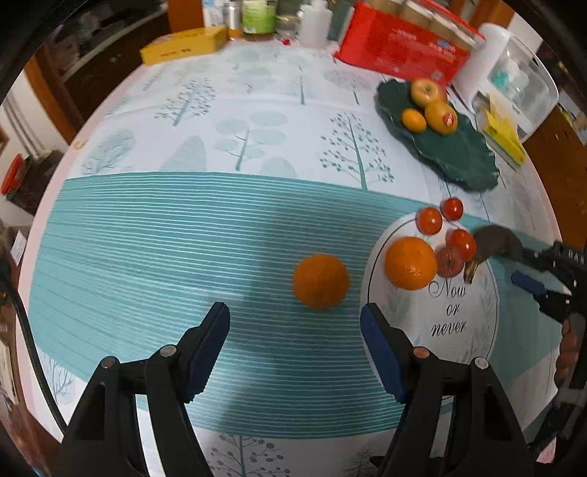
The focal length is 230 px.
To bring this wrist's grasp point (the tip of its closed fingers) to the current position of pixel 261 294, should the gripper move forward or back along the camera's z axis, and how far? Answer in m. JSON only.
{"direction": "forward", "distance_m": 0.040}

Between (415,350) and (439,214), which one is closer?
(415,350)

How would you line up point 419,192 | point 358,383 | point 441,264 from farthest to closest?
point 419,192 > point 441,264 > point 358,383

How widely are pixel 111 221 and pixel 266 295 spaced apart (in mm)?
179

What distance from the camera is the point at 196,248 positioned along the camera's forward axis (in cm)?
17.7

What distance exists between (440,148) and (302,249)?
26.4 centimetres

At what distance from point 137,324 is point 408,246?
231 millimetres

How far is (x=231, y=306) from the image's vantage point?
16.5 centimetres

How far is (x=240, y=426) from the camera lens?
0.133 m

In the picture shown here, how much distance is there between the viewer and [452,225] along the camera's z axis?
0.214 meters

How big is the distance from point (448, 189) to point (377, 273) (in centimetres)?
16.9

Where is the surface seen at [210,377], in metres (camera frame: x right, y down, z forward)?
(-0.062, 0.098, 0.144)

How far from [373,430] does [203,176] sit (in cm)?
28.3

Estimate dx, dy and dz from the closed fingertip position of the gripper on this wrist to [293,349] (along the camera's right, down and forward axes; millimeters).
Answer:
(1, 41, 29)

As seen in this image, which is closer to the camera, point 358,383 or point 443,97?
point 358,383

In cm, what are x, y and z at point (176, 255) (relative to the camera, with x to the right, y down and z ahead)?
(-9.8, 0.6, 17.4)

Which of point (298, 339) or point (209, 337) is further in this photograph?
point (298, 339)

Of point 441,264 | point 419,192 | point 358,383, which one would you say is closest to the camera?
point 358,383

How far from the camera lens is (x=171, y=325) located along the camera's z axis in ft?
0.506

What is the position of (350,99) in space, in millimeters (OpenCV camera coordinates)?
(86, -220, 273)

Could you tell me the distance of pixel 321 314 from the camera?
0.170 meters

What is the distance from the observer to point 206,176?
0.202 m

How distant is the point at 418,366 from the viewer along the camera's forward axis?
6.3 centimetres

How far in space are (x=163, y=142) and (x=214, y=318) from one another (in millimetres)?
231

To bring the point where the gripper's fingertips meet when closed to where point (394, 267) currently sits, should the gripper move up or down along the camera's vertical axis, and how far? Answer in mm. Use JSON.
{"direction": "up", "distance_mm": 20}

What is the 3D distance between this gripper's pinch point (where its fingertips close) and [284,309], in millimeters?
40

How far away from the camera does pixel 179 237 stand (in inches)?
7.06
